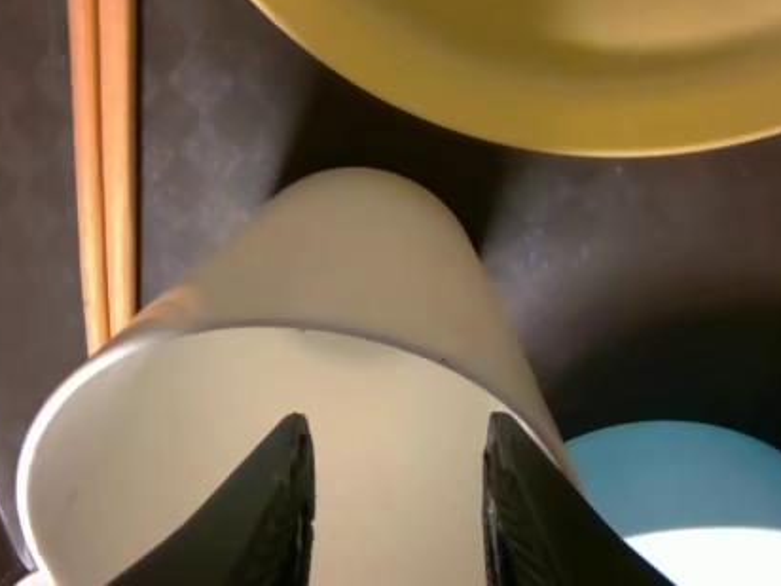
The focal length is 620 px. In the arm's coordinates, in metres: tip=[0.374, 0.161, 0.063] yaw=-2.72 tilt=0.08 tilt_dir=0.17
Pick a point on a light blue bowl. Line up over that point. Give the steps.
Light blue bowl: at (709, 501)
Spot straight below the gripper: (414, 269)
Error right in the image ≈ 0.071 m
Error up in the image ≈ -0.040 m
Image right, in the arm's axes = (cos(yaw), sin(yaw)) = (cos(-2.72), sin(-2.72)) = (-0.912, -0.409)
Image up, in the arm's axes = (-sin(yaw), cos(yaw)) = (0.409, -0.912)
Move = error right × image right + error up × image up = 0.071 × (-0.912, -0.409) + (-0.040) × (0.409, -0.912) = (-0.081, 0.007) m
Goal = tip + move = (0.374, 0.161) + (-0.081, 0.007) = (0.293, 0.168) m
Length of the move = √((-0.081)² + 0.007²) = 0.081 m
Lined up before moving (within 0.02 m)? 0.081 ≥ 0.02, so no
